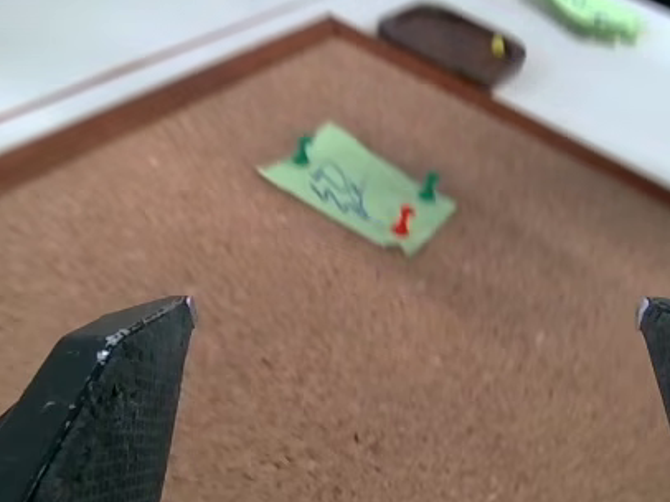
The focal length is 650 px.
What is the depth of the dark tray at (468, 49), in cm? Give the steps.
True span ≈ 9.3 cm
Opposite edges: (392, 13), (516, 72)
Apparent span = √((516 − 392)² + (72 − 13)²) = 137 px
Depth = focal length × true span ÷ apparent span = 650 × 9.3 ÷ 137 = 44.1 cm
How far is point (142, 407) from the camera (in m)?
0.082
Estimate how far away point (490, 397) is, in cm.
22.1
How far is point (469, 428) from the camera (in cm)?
20.9
